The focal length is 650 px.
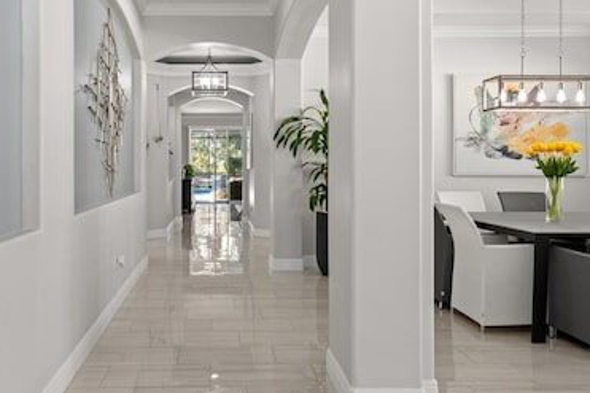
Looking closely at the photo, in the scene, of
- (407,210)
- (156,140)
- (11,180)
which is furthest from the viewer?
(156,140)

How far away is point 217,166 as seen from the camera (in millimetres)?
19140

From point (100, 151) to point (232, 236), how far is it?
6.22 metres

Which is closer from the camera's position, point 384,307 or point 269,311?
point 384,307

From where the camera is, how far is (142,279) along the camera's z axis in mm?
6658

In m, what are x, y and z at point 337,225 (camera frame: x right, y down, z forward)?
(0.22, 0.15, 3.55)

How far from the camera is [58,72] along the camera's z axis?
3224mm

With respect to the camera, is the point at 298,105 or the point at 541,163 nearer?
the point at 541,163

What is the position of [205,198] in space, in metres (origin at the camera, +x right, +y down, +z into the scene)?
(-2.73, 0.05, 19.62)

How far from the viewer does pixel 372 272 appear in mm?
3185

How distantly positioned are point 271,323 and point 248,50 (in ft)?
11.7

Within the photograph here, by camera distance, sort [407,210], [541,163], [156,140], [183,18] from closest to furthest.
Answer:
[407,210] → [541,163] → [183,18] → [156,140]

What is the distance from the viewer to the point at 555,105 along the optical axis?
20.9 feet

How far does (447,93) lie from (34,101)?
627 centimetres

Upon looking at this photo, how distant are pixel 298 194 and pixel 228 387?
166 inches

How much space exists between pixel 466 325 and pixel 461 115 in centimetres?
373

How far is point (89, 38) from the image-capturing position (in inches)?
179

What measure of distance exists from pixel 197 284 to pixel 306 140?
82.3 inches

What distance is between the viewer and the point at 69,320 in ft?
11.4

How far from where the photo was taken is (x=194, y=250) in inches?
361

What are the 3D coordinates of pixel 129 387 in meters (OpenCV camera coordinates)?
(-0.89, 1.03, 3.42)

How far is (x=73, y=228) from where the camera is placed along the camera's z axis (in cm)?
362

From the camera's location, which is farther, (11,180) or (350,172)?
(350,172)
